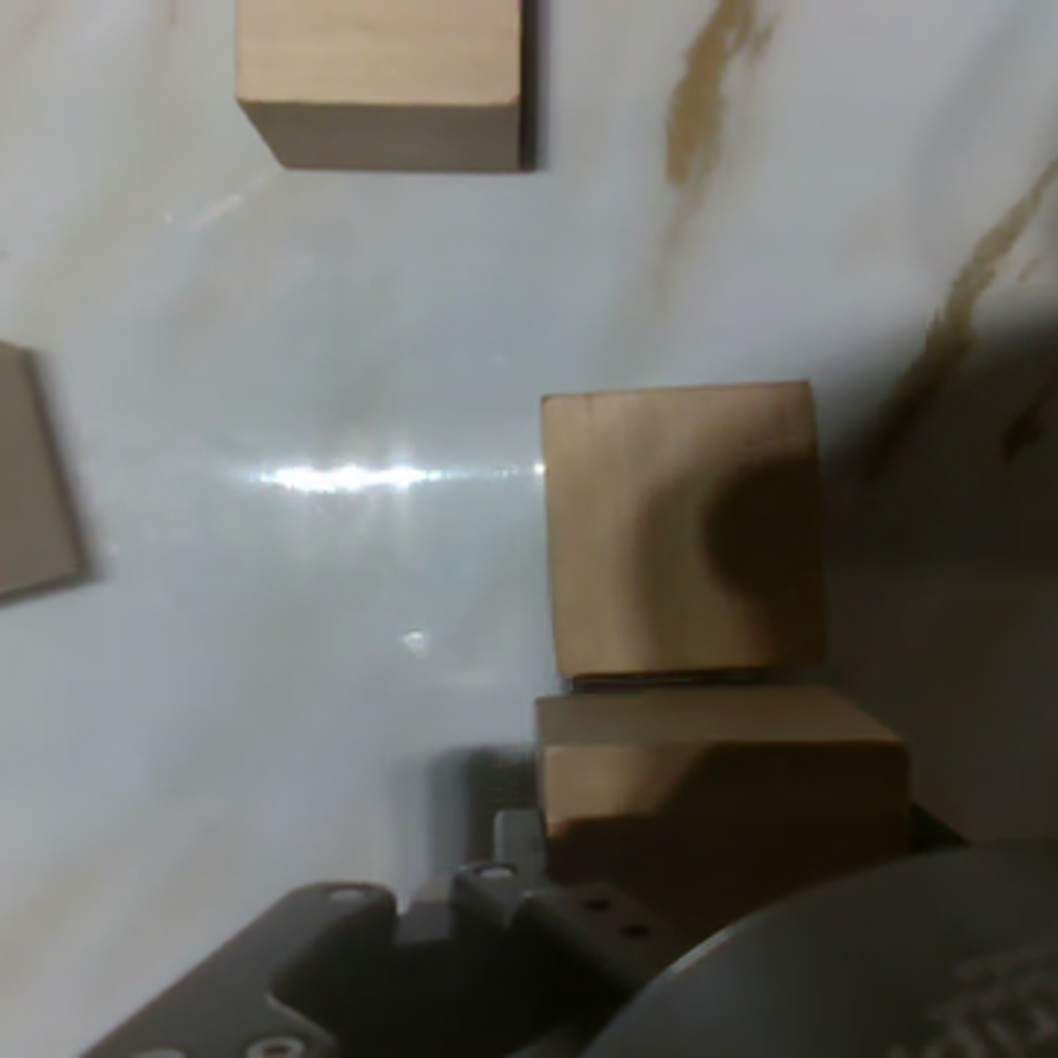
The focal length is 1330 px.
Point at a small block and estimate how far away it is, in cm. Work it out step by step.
Pixel: (680, 465)
Edges: (678, 388), (692, 670)
Size in the image = sqrt((692 - 678)**2 + (670 - 388)**2) = 282 px
Real size ~ 5.0 cm
Distance from the camera = focal length * real size / size in the image = 1330 * 5.0 / 282 = 23.6 cm
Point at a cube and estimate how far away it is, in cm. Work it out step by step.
Pixel: (727, 794)
Edges: (545, 817), (909, 802)
Size in the image = sqrt((909 - 545)**2 + (817 - 802)**2) = 364 px
Real size ~ 4.7 cm
Distance from the camera = focal length * real size / size in the image = 1330 * 4.7 / 364 = 17.2 cm
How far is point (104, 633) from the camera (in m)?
0.285
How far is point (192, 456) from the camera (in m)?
0.284
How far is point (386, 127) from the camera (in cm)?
24.9
